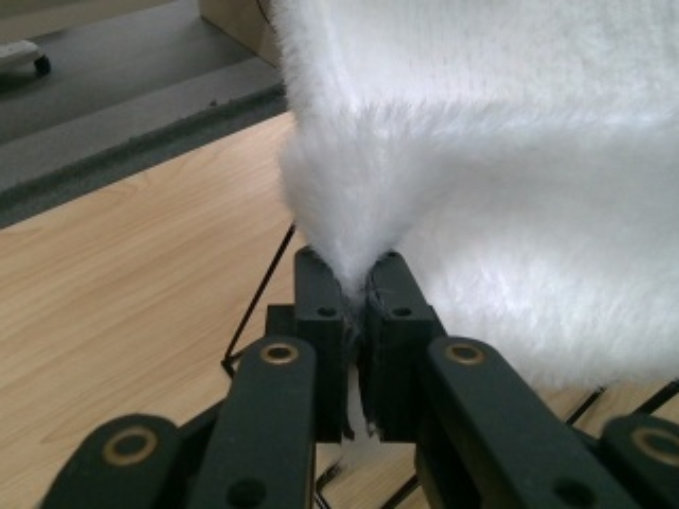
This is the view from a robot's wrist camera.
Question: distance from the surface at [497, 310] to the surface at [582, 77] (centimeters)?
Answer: 6.8 cm

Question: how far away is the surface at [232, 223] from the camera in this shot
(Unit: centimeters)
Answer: 37.0 cm

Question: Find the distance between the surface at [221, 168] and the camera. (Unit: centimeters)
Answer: 41.2 cm

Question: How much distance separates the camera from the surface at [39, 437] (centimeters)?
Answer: 24.6 cm

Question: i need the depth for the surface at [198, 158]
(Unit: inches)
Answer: 16.5 in

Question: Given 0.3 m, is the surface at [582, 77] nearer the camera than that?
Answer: yes

